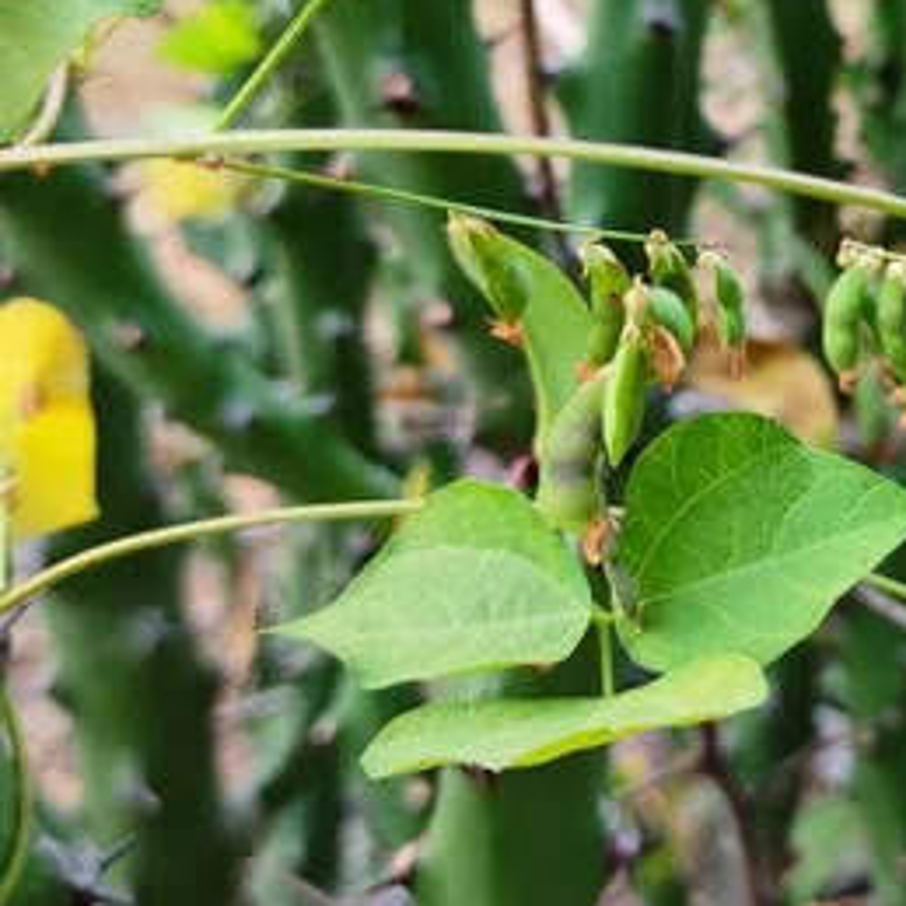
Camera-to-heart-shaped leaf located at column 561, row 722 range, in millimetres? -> 334
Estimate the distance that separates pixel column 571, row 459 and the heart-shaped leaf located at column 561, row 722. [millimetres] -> 45
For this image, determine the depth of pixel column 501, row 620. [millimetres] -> 358
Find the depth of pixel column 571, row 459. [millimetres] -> 367
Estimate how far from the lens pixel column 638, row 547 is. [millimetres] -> 369
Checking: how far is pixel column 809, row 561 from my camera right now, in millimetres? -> 354
